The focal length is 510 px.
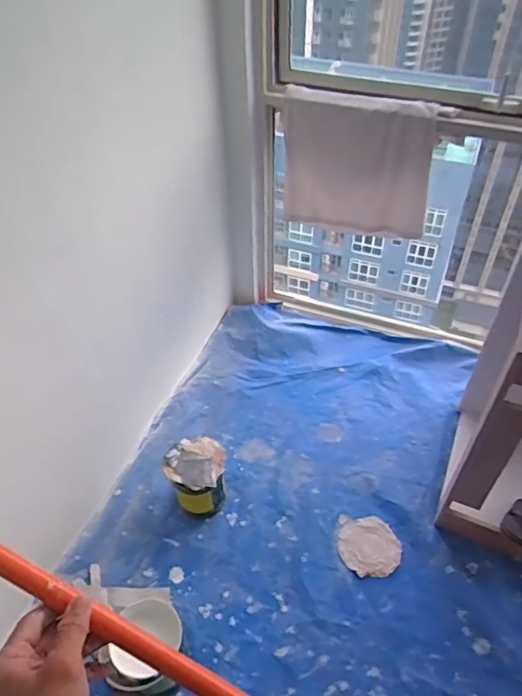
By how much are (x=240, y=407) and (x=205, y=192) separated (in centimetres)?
80.0

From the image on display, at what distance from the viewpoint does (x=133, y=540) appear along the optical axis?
1578 millimetres

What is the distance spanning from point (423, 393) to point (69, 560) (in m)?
1.37

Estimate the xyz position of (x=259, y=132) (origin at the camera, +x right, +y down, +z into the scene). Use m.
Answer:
(-0.007, -0.751, 1.783)

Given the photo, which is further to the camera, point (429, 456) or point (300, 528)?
point (429, 456)

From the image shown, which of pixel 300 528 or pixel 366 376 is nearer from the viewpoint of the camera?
pixel 300 528

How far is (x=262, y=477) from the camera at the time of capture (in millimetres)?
1740

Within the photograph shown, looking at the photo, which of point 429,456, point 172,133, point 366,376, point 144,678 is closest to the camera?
point 144,678

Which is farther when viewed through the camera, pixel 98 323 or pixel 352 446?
pixel 352 446

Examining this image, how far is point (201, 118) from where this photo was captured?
164.9 centimetres

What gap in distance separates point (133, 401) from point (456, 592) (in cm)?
116.8

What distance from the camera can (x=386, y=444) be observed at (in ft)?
5.98

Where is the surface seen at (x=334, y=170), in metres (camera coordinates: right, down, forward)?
(0.257, -0.622, 1.791)

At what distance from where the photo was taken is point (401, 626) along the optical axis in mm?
1422

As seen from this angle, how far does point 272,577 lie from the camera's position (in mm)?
1506

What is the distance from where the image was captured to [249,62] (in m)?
1.62

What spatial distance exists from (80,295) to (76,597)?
1279 mm

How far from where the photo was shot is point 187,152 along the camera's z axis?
167.7 cm

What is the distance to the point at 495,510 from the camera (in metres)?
1.77

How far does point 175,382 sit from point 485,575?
121.6 cm

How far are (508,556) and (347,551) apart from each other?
0.49 m

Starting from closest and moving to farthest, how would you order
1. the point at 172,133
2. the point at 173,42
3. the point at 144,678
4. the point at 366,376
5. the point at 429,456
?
the point at 144,678 < the point at 173,42 < the point at 172,133 < the point at 429,456 < the point at 366,376

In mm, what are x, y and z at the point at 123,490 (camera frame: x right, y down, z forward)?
(-450, 466, 1700)
